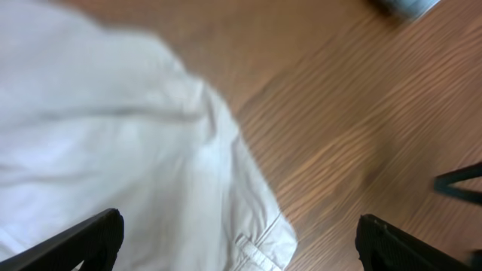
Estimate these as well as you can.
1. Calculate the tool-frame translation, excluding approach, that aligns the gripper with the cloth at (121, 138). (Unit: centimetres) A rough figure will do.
13cm left, 5cm down
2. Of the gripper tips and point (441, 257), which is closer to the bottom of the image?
point (441, 257)
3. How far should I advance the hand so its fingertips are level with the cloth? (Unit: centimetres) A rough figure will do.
17cm
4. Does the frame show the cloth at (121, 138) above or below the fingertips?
above
